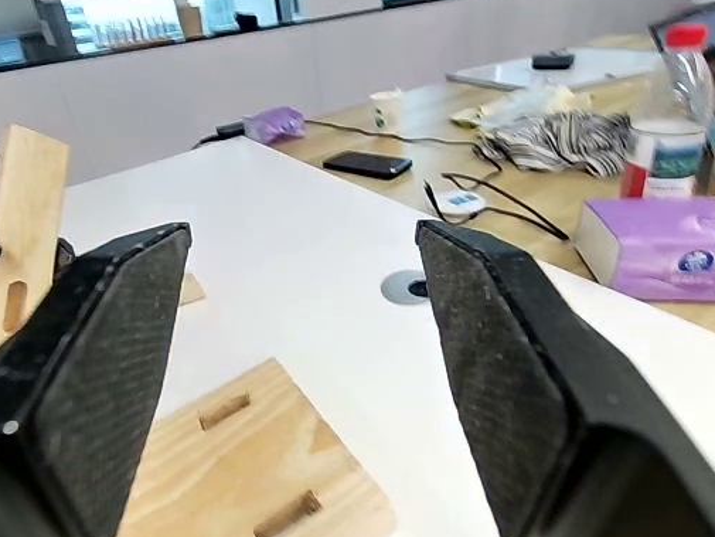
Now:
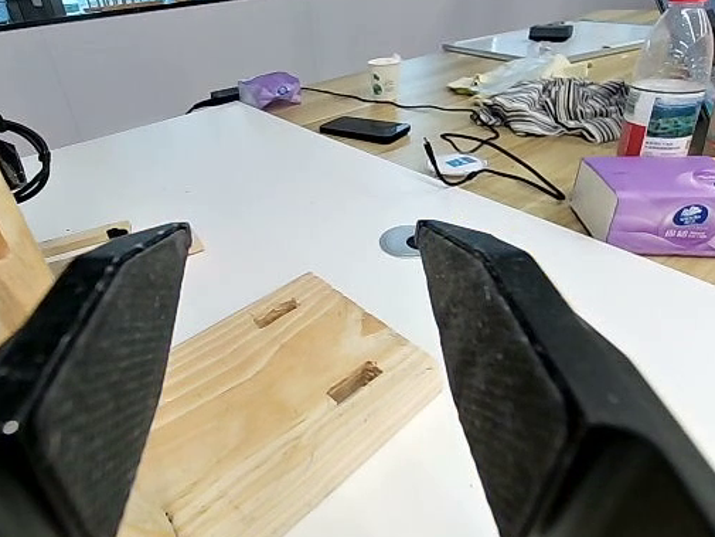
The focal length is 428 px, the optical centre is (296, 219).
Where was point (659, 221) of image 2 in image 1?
[664, 267]
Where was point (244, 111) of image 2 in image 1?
[249, 146]
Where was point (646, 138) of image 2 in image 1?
[648, 179]
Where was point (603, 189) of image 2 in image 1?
[606, 234]
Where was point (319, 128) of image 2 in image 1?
[322, 163]
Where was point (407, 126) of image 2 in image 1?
[409, 162]
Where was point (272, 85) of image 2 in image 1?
[276, 121]
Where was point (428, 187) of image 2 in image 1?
hidden
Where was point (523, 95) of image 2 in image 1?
[524, 129]
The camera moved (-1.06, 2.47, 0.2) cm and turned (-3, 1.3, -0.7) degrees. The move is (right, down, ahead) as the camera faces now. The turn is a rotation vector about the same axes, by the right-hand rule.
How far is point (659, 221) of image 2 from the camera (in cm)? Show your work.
Same point in image 1: (664, 267)
Lens distortion: small
With the camera's turn undone = (664, 267) rotated by (3, -1.3, 0.7) degrees = (645, 248)
Shift in y = 248 - 221 = 27 px
Pixels from centre = 248 - 219 = 29 px
Depth = (focal length * move down - pixels from centre * move ahead) / shift = (428 * 2.47 - 29 * 0.2) / 27 = (1057.16 - 5.8) / 27 = 1051.36 / 27 = 38.9 cm
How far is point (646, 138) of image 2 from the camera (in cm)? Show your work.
Same point in image 1: (648, 179)
Lens distortion: small
With the camera's turn undone = (648, 179) rotated by (3, -1.3, 0.7) degrees = (635, 161)
Shift in y = 161 - 138 = 23 px
Pixels from centre = 161 - 219 = -58 px
Depth = (focal length * move down - pixels from centre * move ahead) / shift = (428 * 2.47 - (-58) * 0.2) / 23 = (1057.16 - (-11.6)) / 23 = 1068.76 / 23 = 46.5 cm
